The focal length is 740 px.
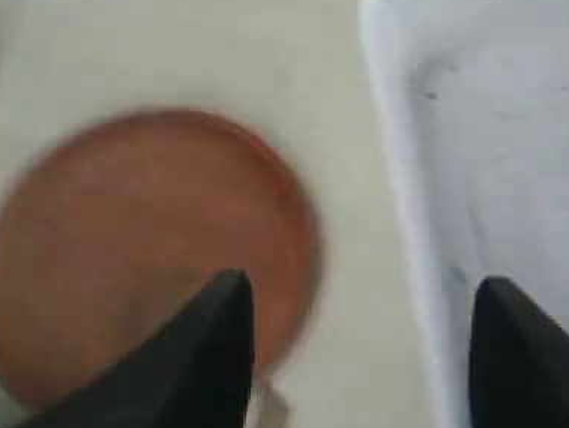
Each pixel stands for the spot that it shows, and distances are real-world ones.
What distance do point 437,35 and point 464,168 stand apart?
5.9cm

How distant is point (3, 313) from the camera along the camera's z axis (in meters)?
0.363

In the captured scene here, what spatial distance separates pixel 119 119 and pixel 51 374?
11.9 centimetres

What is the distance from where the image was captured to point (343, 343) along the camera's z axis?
0.329m

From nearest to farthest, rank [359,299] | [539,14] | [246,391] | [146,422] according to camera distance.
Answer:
1. [146,422]
2. [246,391]
3. [539,14]
4. [359,299]

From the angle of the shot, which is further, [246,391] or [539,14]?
[539,14]

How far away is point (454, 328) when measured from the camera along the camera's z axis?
30.2cm

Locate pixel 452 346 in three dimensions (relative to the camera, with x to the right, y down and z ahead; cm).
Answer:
(6.7, 5.3, 29.9)

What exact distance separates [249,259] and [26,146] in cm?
12.8

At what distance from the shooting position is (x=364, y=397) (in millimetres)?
326

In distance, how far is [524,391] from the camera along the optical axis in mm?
91

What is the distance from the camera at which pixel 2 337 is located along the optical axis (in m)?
0.360

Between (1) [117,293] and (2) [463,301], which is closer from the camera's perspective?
(2) [463,301]

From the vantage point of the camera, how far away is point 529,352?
0.091m

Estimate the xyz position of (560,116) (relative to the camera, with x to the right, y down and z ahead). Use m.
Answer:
(0.119, -0.042, 0.308)

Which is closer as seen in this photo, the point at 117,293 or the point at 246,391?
the point at 246,391

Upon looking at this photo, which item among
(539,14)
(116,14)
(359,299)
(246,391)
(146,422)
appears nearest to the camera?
(146,422)

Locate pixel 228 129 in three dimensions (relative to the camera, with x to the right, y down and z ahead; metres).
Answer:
(-0.026, -0.039, 0.347)

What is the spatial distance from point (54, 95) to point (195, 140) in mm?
80

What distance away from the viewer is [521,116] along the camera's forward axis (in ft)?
1.022

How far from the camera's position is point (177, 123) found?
0.353m

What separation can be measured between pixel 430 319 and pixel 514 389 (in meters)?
0.207

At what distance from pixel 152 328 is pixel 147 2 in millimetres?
158
